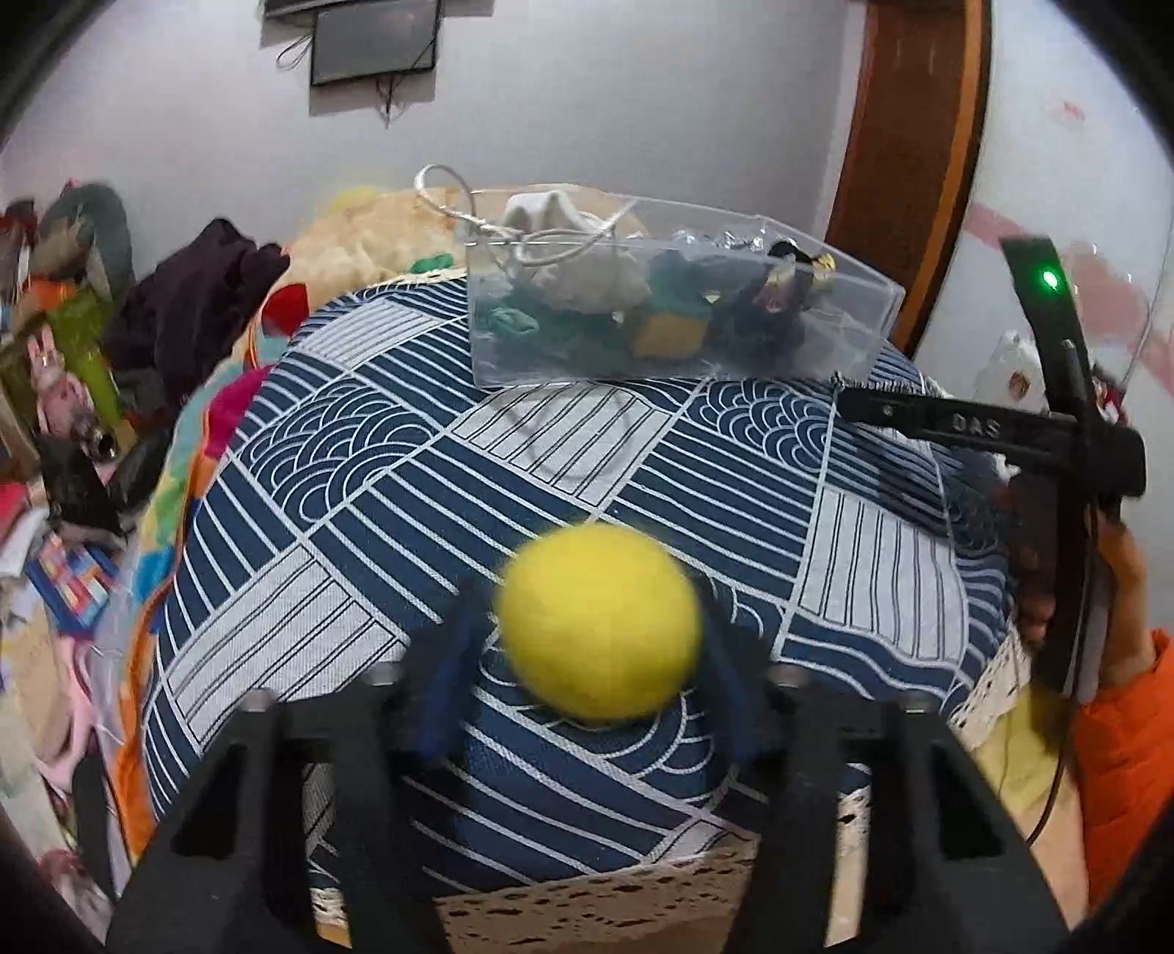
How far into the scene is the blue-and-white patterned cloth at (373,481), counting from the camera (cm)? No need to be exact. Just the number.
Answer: 15
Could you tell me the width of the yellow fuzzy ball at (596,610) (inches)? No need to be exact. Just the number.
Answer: 2
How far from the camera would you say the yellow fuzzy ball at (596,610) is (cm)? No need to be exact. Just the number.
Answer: 9
